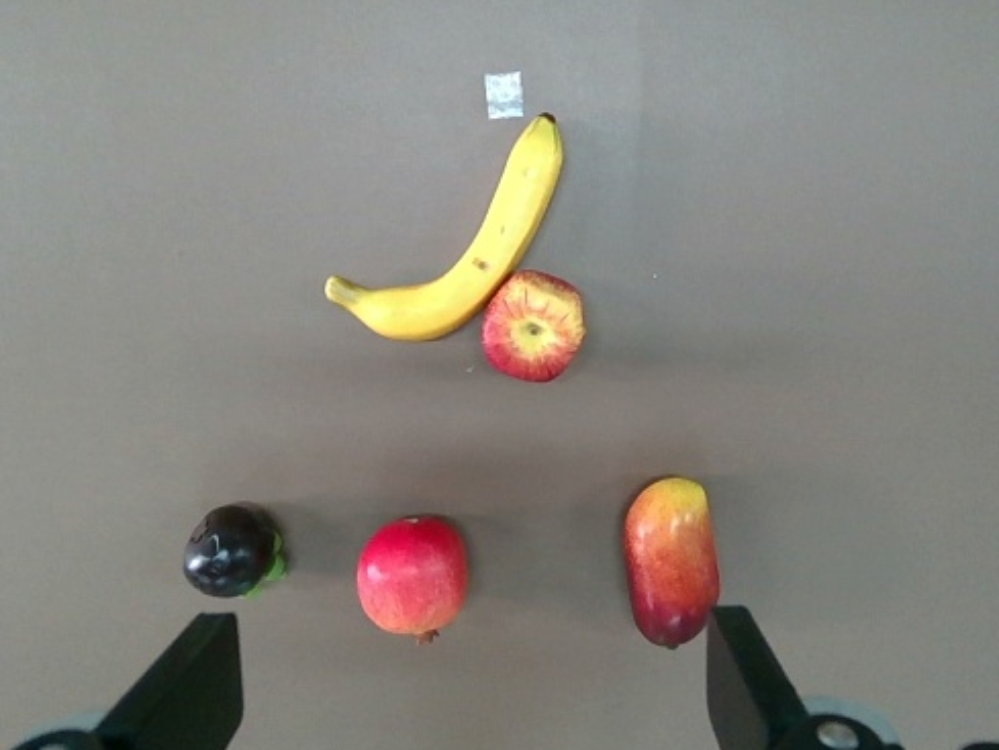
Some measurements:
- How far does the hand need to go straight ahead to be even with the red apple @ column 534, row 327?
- about 0.337 m
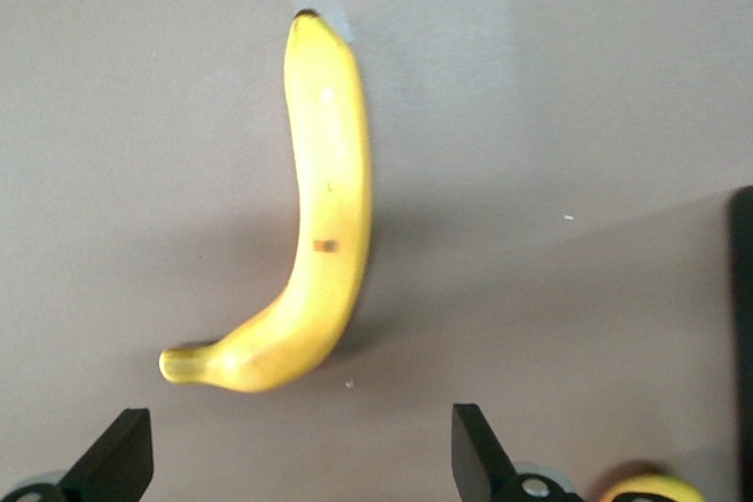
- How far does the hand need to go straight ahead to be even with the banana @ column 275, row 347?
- about 0.075 m
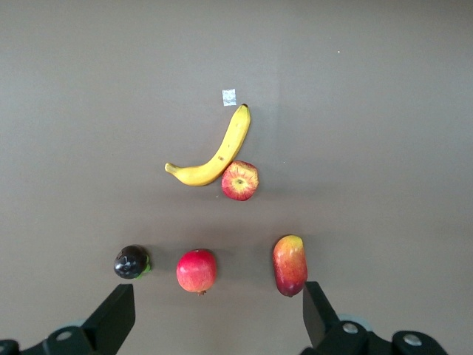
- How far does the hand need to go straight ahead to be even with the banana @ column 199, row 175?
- about 0.367 m
